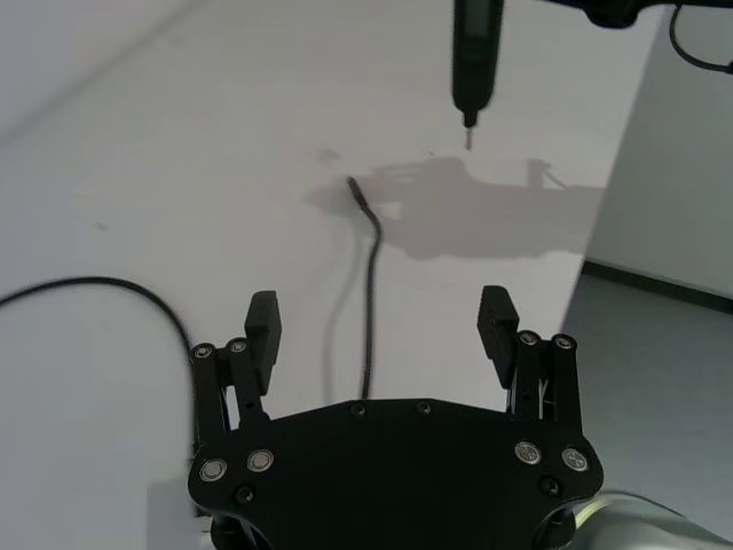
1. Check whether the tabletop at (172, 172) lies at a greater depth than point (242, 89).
No
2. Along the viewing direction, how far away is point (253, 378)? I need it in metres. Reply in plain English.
Looks like 0.138m.
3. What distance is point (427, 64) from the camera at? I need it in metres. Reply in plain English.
It's about 0.439m away.
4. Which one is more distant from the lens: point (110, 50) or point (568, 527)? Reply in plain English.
The more distant is point (110, 50).
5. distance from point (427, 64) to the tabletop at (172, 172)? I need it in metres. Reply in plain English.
I get 0.260m.
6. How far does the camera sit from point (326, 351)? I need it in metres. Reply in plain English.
Close to 0.268m.
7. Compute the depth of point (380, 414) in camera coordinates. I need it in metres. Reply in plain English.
That's 0.111m.
